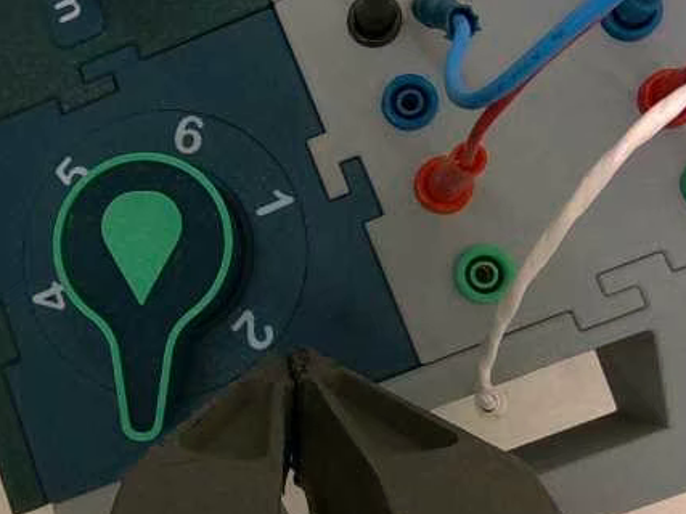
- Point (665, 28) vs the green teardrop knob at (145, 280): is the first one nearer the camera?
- no
